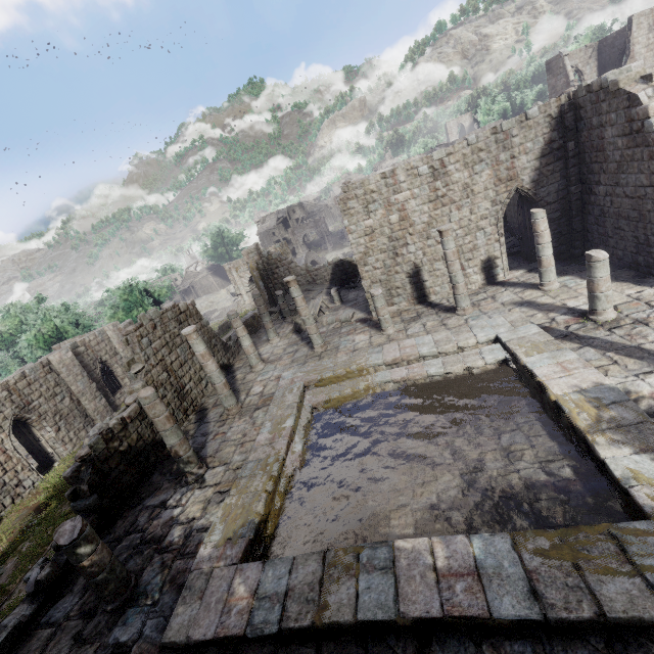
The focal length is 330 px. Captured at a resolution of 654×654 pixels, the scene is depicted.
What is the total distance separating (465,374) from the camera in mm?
10984

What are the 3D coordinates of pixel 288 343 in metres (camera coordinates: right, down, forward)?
(-2.25, 0.99, 19.17)

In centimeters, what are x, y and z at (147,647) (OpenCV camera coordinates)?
(-352, 629, 642)

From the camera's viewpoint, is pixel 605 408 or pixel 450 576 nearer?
pixel 450 576

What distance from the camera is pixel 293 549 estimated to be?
24.5ft

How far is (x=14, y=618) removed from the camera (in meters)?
7.90

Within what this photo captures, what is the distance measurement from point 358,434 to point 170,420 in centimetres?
580

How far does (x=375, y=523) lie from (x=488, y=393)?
16.6 feet

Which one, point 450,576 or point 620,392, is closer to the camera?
point 450,576

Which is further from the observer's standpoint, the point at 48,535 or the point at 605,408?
the point at 48,535

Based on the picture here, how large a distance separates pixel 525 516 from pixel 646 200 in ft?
38.1

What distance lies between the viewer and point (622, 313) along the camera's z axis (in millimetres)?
10516

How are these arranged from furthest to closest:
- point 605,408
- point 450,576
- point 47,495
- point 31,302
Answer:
point 31,302 > point 47,495 > point 605,408 > point 450,576

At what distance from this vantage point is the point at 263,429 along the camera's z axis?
11.4m

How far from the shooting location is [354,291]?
24297 millimetres

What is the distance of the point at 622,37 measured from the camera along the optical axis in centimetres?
2886

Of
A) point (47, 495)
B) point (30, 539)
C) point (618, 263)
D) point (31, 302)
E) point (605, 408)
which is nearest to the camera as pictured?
point (605, 408)

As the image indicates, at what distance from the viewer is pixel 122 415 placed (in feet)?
38.3

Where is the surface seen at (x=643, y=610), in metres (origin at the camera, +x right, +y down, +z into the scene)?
(4.03, 3.61, 4.17)

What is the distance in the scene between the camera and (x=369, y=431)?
1012 centimetres

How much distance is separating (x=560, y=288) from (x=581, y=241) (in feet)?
12.2

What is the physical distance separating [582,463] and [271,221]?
75768 millimetres

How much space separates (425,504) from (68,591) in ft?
30.6
